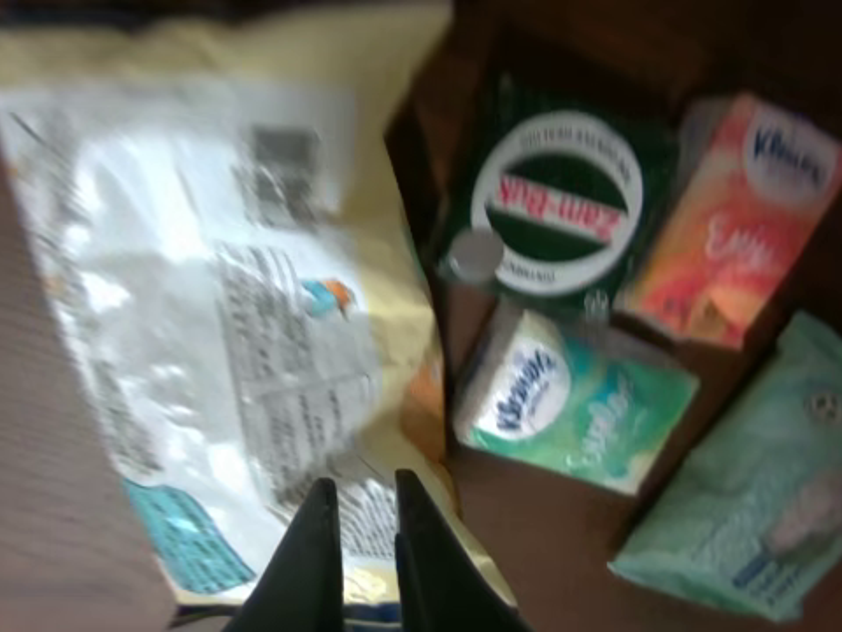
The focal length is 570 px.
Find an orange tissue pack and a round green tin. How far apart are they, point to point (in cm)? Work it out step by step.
Orange tissue pack: at (730, 222), depth ~ 18.0 cm
Round green tin: at (548, 185), depth ~ 17.5 cm
Offset across the image ~ 6.1 cm
Depth offset = 18.0 - 17.5 = 0.5 cm
Distance = sqrt(offset across the image**2 + depth offset**2) = sqrt(6.1**2 + 0.5**2) = 6.1 cm
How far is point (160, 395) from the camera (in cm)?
16.4
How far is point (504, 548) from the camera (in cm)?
24.5
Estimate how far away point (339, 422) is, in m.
0.172
